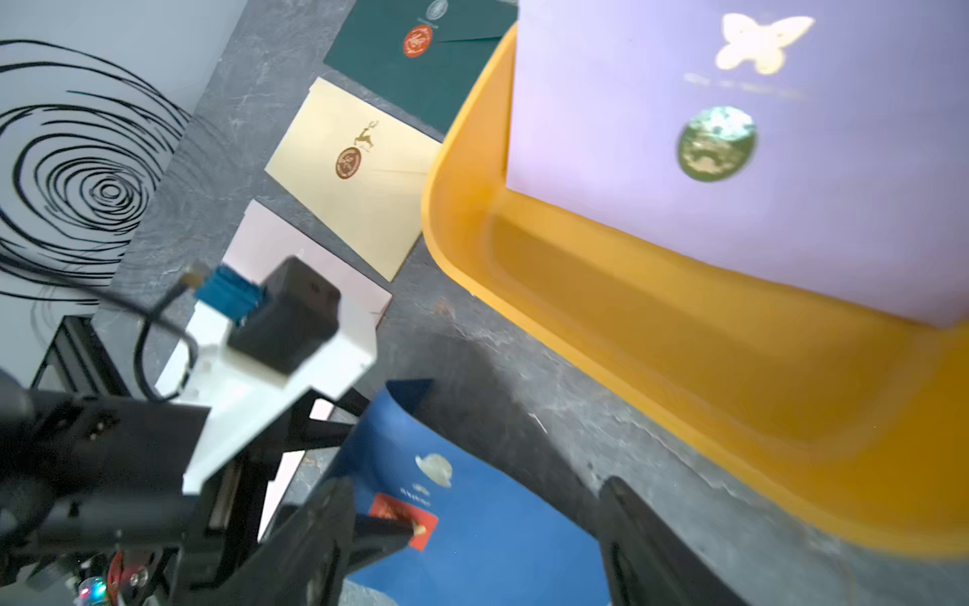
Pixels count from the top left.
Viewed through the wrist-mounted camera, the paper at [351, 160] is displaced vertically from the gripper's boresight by 5.7 centimetres up.
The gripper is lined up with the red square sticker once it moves 4.9 centimetres left and 9.1 centimetres down.
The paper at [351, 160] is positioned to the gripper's left.
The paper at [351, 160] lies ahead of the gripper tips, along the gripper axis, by 27.3 centimetres.
